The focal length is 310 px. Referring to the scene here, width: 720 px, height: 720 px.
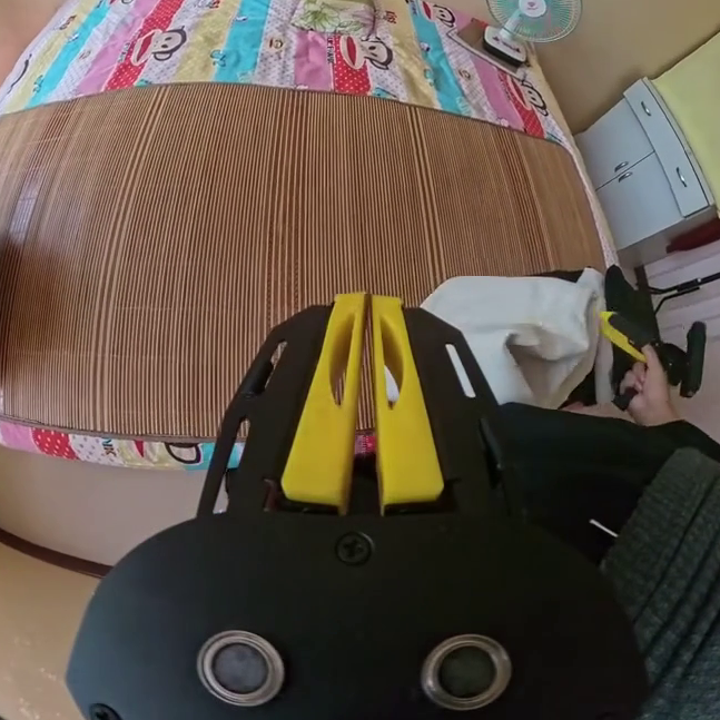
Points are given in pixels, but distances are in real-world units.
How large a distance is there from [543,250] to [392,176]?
418 millimetres

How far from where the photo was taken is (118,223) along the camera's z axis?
0.447 metres

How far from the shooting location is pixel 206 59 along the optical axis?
482 mm

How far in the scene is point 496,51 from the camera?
0.697 meters

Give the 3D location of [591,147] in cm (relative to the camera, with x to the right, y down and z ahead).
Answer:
(137.6, -117.7, 123.6)

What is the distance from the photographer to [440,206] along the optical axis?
602 mm

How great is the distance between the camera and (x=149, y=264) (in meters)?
0.465

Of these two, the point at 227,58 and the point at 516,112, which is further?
the point at 516,112

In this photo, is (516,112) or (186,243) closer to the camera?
(186,243)

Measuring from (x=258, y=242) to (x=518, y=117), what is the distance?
874mm

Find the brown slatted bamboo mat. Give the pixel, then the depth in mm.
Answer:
[275,227], 521 mm

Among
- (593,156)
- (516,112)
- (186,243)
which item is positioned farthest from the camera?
(593,156)

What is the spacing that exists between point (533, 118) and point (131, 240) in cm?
116.5

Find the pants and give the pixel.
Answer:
(525,333)

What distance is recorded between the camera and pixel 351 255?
0.554 m

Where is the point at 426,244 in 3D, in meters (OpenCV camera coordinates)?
(0.135, -0.229, 0.590)

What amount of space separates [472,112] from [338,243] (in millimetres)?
587

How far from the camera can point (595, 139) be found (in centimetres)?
119.4

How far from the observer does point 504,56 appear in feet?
2.307
